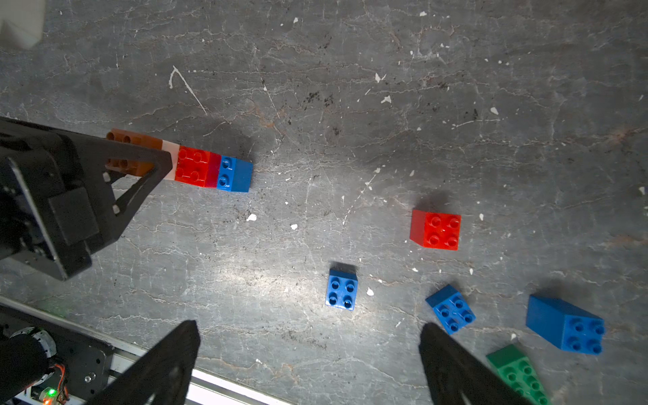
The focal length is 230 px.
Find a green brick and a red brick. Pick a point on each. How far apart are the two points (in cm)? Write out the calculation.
Green brick: at (519, 375), depth: about 23.1 cm
Red brick: at (436, 229), depth: about 21.3 cm
Offset in the image plane: about 16.9 cm
Depth offset = 23.1 - 21.3 = 1.8 cm
Straight-line distance = sqrt(offset in the image plane^2 + depth offset^2) = sqrt(16.9^2 + 1.8^2) = 17.0 cm
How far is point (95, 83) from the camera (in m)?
0.286
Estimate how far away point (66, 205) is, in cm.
11.8
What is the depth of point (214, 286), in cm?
28.0
